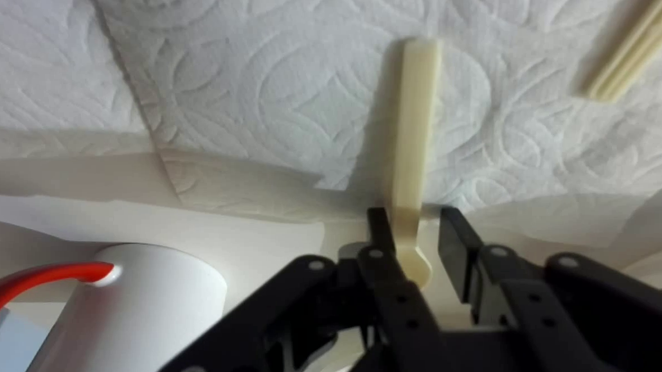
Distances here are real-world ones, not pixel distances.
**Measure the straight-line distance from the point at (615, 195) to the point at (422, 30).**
11 cm

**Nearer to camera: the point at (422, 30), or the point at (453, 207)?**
The point at (422, 30)

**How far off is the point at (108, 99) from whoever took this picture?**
14 cm

